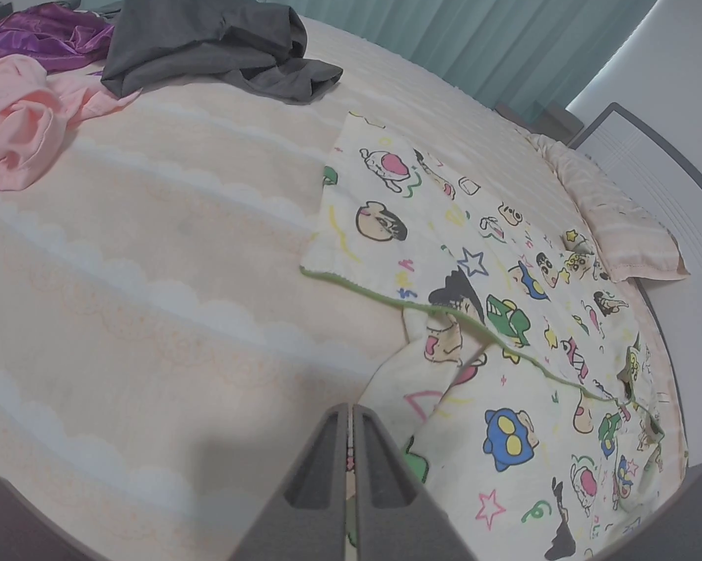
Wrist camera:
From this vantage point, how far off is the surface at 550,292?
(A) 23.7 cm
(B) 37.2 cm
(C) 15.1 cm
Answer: (A) 23.7 cm
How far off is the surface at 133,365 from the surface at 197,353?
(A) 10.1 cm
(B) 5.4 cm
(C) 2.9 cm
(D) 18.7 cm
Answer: (C) 2.9 cm
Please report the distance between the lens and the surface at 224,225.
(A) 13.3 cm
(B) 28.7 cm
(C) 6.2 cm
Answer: (A) 13.3 cm
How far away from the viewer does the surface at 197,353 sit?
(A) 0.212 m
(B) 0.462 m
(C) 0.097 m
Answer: (C) 0.097 m
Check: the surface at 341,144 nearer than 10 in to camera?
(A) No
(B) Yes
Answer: (B) Yes
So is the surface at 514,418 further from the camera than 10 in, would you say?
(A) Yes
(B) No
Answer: (B) No
